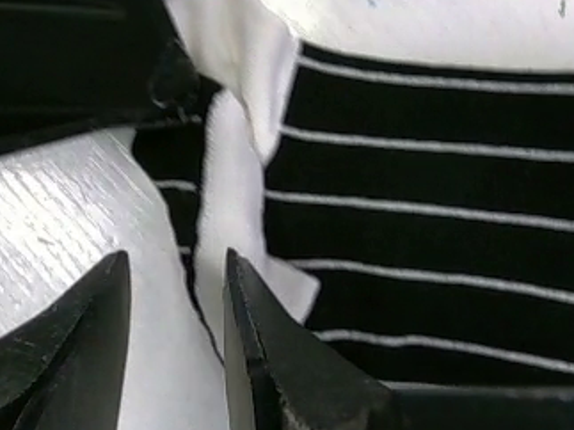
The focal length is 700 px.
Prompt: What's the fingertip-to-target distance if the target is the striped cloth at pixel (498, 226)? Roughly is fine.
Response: 0.08 metres

